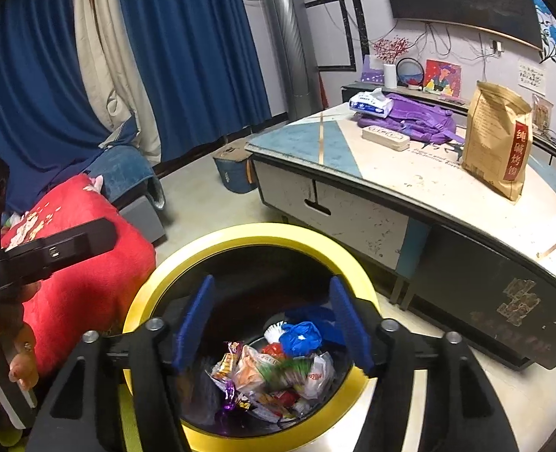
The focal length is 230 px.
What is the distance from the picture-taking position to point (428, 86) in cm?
124.0

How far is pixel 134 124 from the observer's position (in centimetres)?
133.3

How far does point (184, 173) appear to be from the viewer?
5.986 feet

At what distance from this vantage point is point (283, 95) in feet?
7.26

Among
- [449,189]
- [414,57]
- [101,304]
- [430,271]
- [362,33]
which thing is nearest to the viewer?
[101,304]

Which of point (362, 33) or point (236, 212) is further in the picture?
point (362, 33)

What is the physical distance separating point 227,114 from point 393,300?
1.98m

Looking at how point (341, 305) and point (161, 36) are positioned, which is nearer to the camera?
point (341, 305)

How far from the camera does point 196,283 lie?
30.6 cm

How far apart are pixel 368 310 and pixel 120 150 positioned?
1.48 m

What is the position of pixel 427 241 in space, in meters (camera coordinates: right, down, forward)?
(0.335, 0.037, 0.443)

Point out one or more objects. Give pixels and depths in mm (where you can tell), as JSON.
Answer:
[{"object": "tissue pack", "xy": [371, 104], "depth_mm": 714}, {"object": "brown paper bag", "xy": [498, 142]}, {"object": "power strip", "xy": [386, 137], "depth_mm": 596}, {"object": "purple bag", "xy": [419, 117], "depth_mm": 642}, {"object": "blue stool", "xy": [236, 169], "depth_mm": 1269}, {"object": "coffee table", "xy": [426, 184], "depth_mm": 447}]

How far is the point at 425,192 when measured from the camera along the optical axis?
42.7 cm

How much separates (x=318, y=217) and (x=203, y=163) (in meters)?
1.49

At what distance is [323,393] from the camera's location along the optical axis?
0.24 meters

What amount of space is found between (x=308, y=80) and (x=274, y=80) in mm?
394

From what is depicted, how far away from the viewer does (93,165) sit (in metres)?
1.08

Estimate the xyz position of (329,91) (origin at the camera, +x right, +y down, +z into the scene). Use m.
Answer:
(0.542, -1.392, 2.088)
